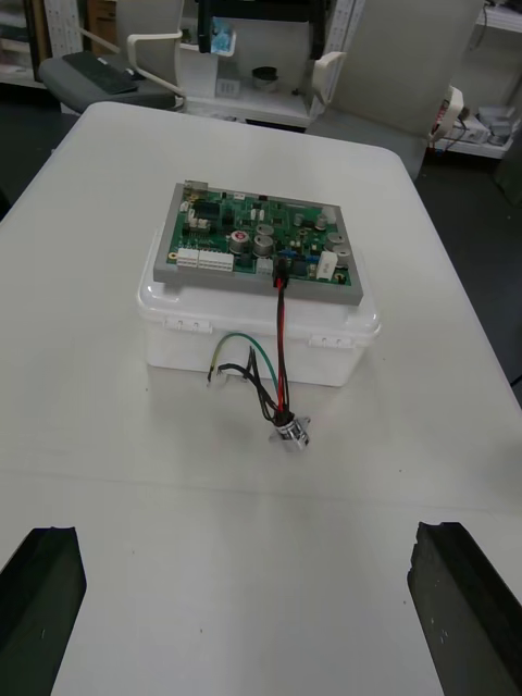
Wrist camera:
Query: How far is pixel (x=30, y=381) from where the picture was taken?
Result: Around 454 mm.
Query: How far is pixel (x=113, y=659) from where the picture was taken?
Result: Around 309 mm.
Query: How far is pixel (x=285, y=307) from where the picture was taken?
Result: Around 410 mm.
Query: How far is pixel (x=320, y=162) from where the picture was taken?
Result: Around 942 mm.
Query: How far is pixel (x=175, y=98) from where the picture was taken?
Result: Around 1799 mm.
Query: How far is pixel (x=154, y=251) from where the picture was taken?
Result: Around 474 mm.
